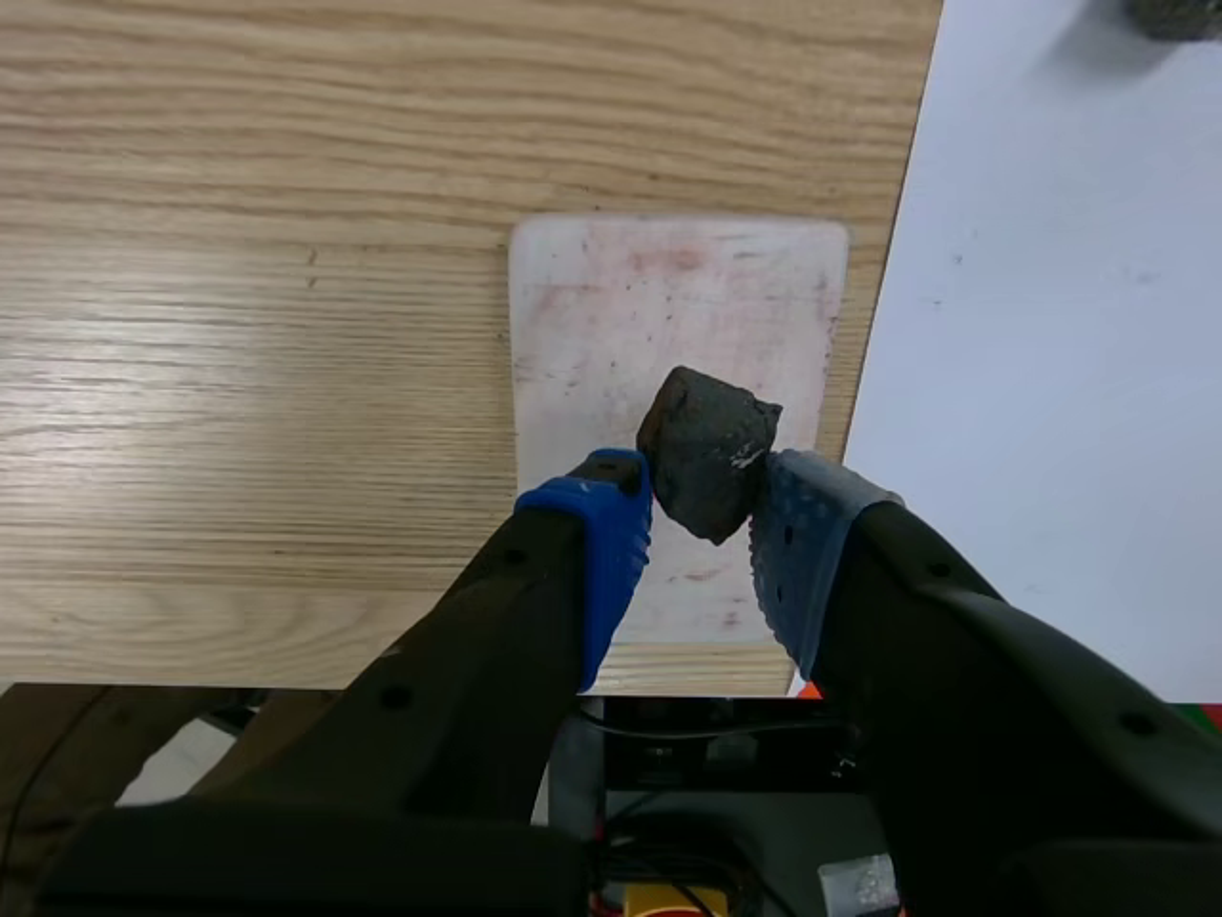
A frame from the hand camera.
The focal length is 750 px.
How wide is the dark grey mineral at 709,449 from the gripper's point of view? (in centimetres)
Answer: It measures about 2.5 centimeters.
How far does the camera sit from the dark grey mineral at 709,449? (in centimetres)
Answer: About 13.2 centimeters from the camera.
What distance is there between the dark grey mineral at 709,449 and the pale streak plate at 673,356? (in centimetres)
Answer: Close to 2.1 centimeters.
